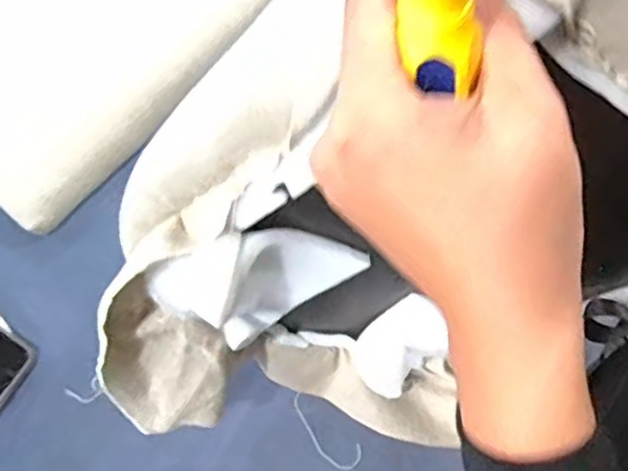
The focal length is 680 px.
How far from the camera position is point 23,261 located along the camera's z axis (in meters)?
0.780

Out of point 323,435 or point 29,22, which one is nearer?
point 323,435

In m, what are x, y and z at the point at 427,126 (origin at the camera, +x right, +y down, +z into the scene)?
(0.037, -0.035, 0.216)

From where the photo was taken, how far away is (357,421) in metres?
0.676

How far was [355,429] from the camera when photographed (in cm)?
69.2

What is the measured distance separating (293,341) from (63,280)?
28.5 centimetres

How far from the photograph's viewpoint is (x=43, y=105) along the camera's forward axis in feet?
2.526

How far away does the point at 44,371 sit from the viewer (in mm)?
744

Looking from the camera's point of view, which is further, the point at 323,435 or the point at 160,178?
the point at 323,435

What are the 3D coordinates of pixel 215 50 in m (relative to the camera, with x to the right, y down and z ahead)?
(-0.108, -0.211, 0.782)

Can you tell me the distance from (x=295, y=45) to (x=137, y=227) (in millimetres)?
181

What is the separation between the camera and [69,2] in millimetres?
827

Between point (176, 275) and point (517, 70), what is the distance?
0.930 feet

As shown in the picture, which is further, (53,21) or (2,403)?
(53,21)

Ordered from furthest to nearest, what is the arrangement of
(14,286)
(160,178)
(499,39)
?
(14,286), (160,178), (499,39)

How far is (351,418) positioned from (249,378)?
114mm

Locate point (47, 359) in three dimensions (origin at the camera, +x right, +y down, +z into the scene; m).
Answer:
(-0.269, 0.126, 0.746)

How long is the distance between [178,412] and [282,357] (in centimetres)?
10.5

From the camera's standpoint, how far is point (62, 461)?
28.97 inches

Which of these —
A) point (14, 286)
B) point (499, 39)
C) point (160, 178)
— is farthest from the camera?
point (14, 286)

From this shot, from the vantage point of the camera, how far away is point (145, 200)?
42.3cm

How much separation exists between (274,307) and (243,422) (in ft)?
0.669

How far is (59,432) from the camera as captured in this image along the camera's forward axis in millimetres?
735
